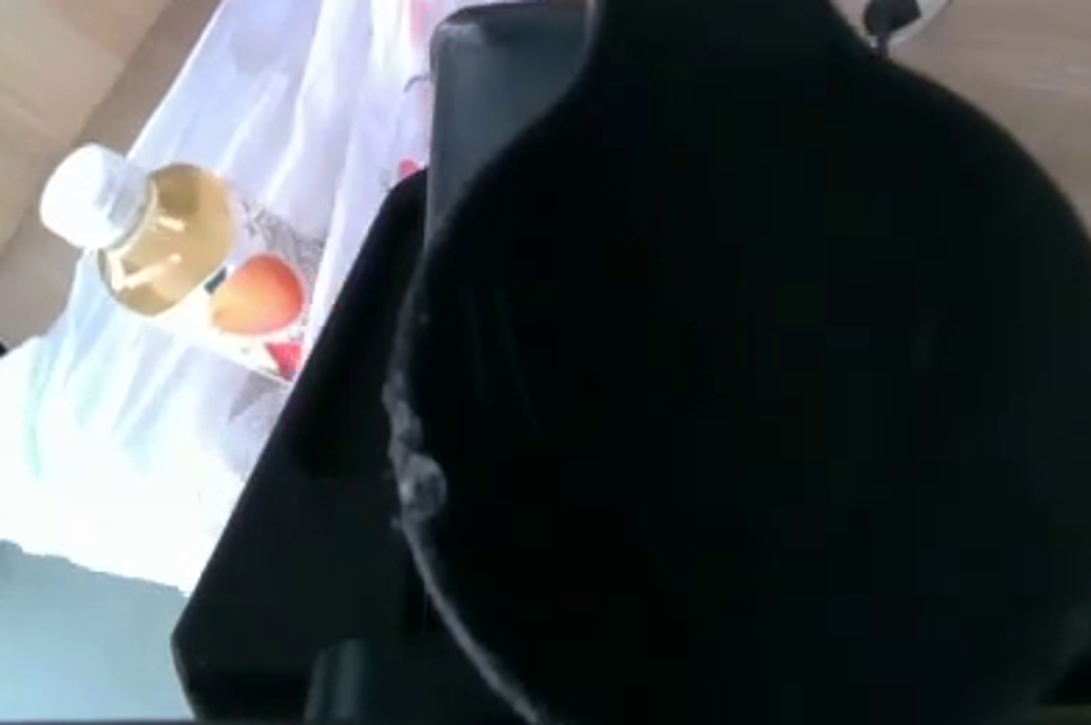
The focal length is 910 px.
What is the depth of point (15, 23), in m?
0.70
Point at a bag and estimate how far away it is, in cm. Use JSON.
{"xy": [96, 439], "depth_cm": 45.8}
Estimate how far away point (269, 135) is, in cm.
51.6
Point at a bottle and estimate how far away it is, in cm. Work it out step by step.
Location: (207, 263)
Endpoints: (153, 317), (219, 179)
Size in pixels = √((219 − 153)² + (317 − 179)²) = 153 px
True size ≈ 6.6 cm
Distance from the camera = focal length × true size ÷ size in pixels = 910 × 6.6 ÷ 153 = 39.3 cm
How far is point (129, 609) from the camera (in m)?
1.48
